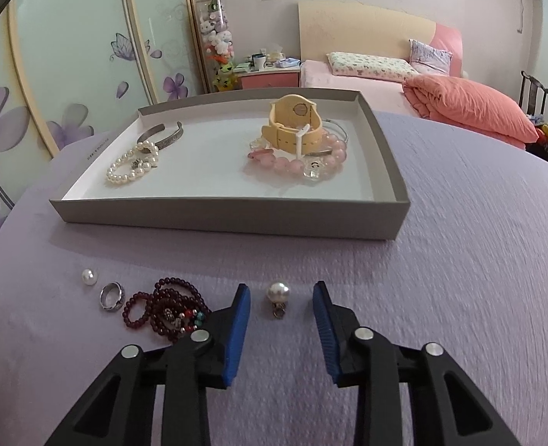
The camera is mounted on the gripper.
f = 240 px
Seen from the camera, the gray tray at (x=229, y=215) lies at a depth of 144 mm.
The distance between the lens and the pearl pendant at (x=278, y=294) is 121 mm.
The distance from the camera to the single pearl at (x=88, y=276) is 137 mm.
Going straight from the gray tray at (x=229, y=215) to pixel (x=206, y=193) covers 59 mm.
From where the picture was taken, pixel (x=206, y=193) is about 191 mm away.
